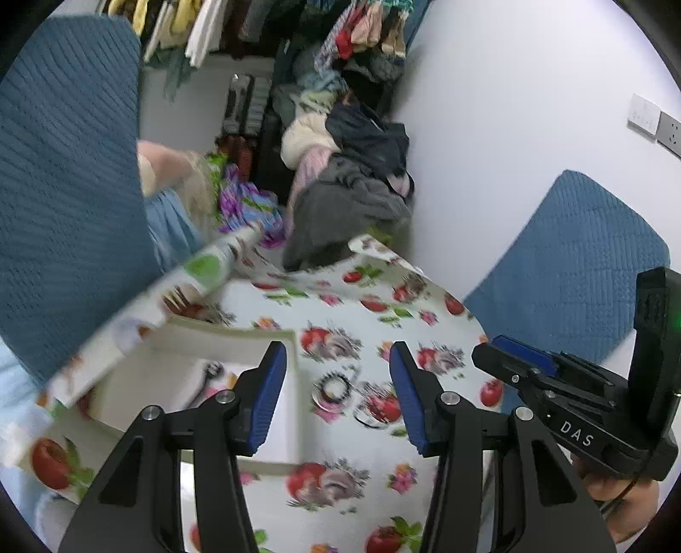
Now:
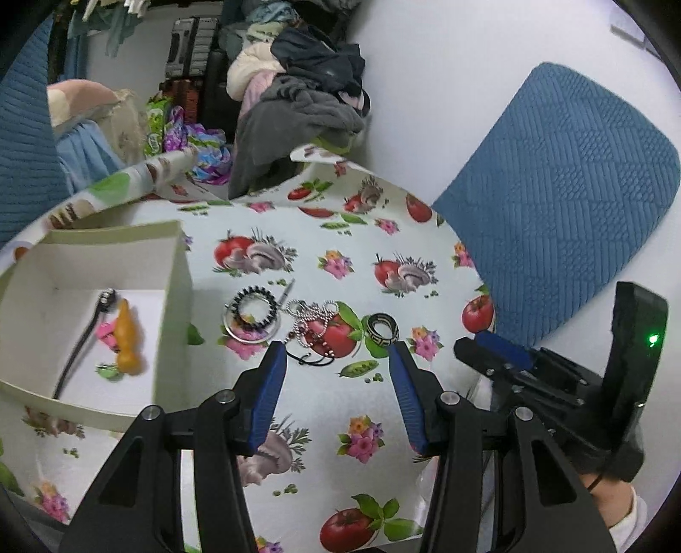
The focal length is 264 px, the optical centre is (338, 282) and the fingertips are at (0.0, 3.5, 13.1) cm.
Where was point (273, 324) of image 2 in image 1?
[347, 399]
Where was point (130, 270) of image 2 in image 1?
[234, 349]
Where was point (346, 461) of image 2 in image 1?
[390, 493]
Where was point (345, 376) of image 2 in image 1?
[395, 436]
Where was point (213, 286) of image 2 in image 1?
[302, 367]
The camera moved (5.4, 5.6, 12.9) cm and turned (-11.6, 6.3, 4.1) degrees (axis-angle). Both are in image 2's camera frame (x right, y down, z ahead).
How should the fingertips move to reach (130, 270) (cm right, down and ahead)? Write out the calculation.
Same point in image 1: (234, 349)
Lens distortion: too large to triangulate
Depth ≈ 22.5 cm
Right of the camera ≈ -23.2 cm
Down from the camera ≈ -1.4 cm
Offset = (right, down, depth) - fingertips = (-23.2, -1.4, 22.5) - (0.0, 3.5, 13.1) = (-23.2, -4.9, 9.4) cm
Would closing now pinch that exact spot? no
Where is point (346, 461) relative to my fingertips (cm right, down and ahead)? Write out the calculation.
Same point in image 1: (390, 493)
Lens distortion: too large to triangulate
Depth ≈ 22.9 cm
Right of the camera ≈ 0.9 cm
Down from the camera ≈ 18.7 cm
Offset = (right, down, depth) - fingertips = (0.9, 18.7, 22.9) - (0.0, 3.5, 13.1) = (0.9, 15.2, 9.8) cm
Would closing now pinch that exact spot? no
